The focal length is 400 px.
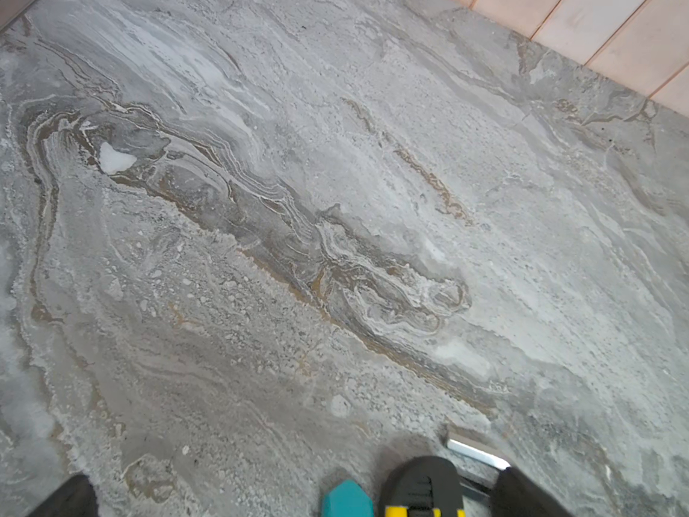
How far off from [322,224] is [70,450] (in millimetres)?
170

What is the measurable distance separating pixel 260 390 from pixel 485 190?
0.213 meters

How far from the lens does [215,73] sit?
275 millimetres

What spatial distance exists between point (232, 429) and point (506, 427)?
0.500ft

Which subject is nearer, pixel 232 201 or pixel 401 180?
pixel 232 201

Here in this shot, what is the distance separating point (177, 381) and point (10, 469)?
0.073 meters

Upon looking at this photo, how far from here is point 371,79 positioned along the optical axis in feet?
1.067

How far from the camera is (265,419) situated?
194mm

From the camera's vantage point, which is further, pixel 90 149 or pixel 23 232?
pixel 90 149

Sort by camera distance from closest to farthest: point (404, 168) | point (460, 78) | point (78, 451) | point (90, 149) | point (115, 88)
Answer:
1. point (78, 451)
2. point (90, 149)
3. point (115, 88)
4. point (404, 168)
5. point (460, 78)

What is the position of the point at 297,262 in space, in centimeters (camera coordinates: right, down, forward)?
(-2.9, 0.2, 23.6)

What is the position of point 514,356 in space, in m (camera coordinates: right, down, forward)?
(0.101, 0.056, 0.260)

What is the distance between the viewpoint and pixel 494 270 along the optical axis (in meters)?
0.284

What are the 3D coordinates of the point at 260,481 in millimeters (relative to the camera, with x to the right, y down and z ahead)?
(-40, 96, 182)

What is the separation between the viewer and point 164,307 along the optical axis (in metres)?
0.199

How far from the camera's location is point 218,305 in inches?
8.23

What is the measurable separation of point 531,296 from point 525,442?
0.088m

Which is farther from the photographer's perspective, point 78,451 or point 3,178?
point 3,178

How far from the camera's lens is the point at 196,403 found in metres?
0.186

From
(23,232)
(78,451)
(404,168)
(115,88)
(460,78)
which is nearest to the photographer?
(78,451)

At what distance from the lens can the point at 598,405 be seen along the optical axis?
0.266 metres

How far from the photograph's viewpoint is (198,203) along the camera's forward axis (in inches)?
9.02

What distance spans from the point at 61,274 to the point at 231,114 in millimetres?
142
